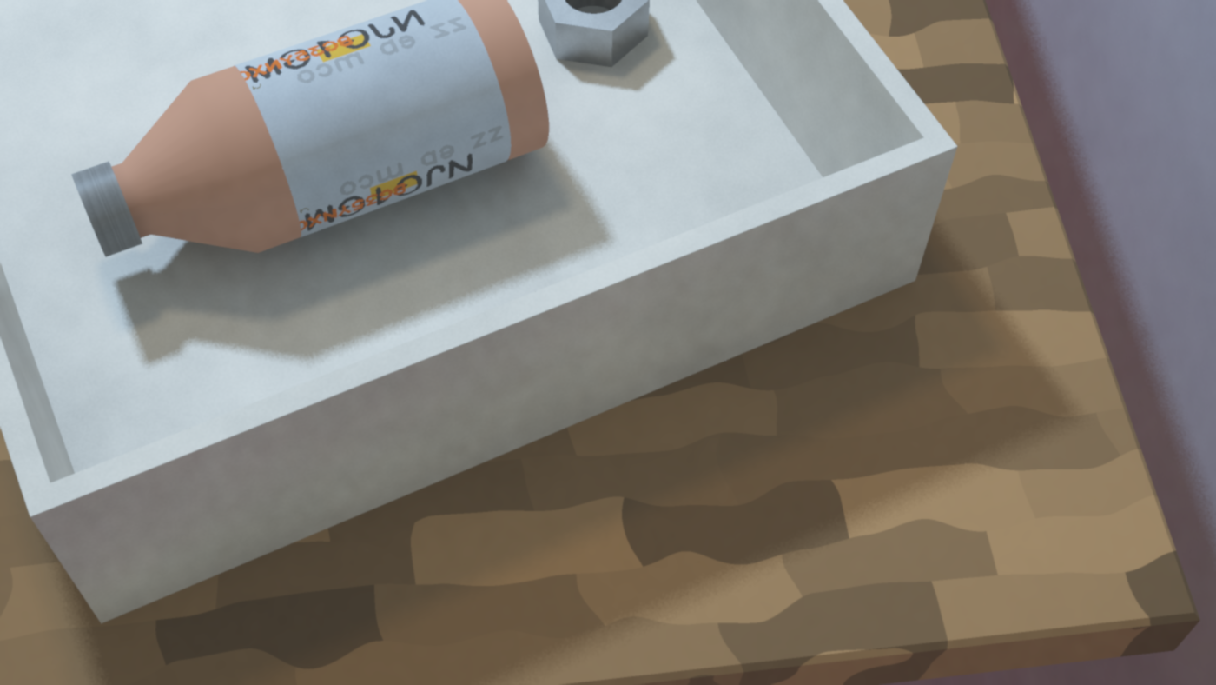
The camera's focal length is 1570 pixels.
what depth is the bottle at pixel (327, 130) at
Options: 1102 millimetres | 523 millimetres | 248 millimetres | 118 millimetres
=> 523 millimetres
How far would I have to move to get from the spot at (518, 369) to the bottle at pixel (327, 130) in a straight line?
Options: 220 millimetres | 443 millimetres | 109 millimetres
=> 109 millimetres
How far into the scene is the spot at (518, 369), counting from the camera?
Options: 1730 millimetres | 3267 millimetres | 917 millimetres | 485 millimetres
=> 485 millimetres
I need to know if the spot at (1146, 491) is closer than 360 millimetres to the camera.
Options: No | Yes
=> No
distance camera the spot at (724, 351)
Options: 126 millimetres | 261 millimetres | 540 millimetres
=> 540 millimetres
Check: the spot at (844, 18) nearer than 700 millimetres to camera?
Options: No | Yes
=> Yes
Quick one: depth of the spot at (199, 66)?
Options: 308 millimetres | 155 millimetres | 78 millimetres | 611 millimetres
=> 611 millimetres
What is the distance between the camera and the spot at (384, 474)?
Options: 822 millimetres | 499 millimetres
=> 499 millimetres
